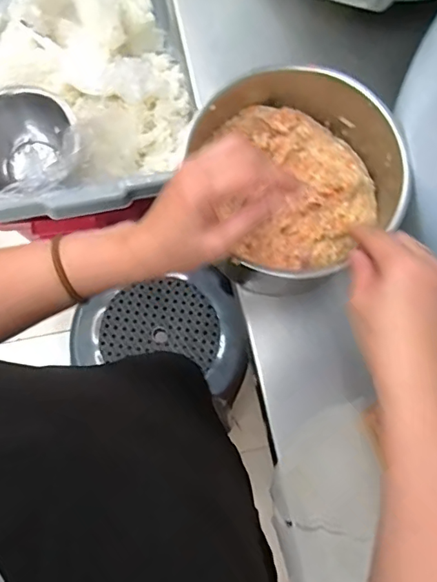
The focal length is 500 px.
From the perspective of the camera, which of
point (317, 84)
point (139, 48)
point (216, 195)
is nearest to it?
point (216, 195)

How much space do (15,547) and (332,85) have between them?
44.5 cm

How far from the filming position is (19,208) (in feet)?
2.143

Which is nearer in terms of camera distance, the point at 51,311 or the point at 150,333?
the point at 51,311

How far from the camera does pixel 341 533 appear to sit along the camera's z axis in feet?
1.546

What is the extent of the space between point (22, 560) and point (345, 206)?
1.280 feet

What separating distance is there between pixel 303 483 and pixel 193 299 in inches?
17.93

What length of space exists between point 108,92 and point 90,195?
18.1 centimetres

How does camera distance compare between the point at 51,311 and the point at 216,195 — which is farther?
the point at 51,311

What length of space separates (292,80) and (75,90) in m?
0.449

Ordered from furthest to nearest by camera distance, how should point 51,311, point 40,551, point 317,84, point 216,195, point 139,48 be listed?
point 139,48, point 317,84, point 51,311, point 216,195, point 40,551

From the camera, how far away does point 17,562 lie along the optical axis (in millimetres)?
166

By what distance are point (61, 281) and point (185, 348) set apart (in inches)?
21.33

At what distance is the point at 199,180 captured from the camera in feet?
1.067

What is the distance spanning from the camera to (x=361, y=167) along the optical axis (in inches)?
18.74

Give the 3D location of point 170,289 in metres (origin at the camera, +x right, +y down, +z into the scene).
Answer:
(-0.088, -0.003, 0.895)

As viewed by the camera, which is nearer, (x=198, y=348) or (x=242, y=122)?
(x=242, y=122)

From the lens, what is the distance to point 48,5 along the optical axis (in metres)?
0.813

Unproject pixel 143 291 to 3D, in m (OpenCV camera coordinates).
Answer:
(-0.135, 0.002, 0.890)

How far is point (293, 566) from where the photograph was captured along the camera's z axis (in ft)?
1.577

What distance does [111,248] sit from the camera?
35.9 centimetres

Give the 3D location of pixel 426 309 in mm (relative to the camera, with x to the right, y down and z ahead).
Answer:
(127, 11, 304)

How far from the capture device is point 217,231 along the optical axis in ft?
1.100
